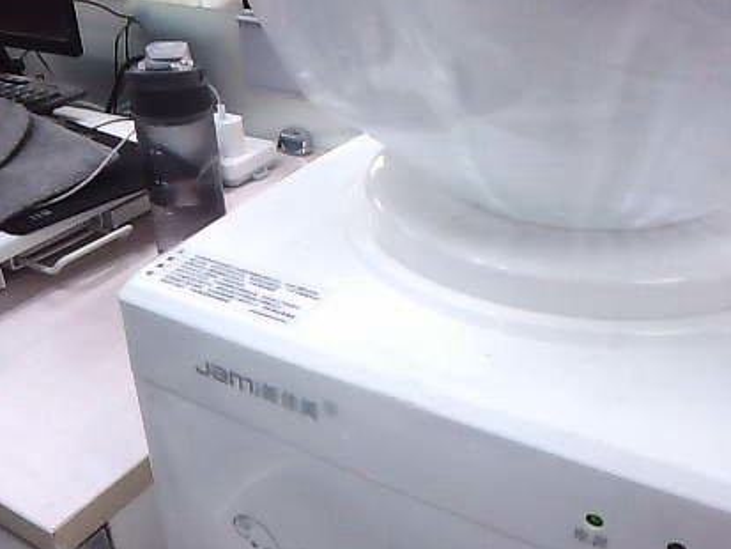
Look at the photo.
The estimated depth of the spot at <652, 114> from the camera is 0.236 meters.
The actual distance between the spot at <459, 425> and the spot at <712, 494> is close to 0.076 meters.
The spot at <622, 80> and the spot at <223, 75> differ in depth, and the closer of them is the spot at <622, 80>.
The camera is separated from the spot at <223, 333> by 0.307 meters.
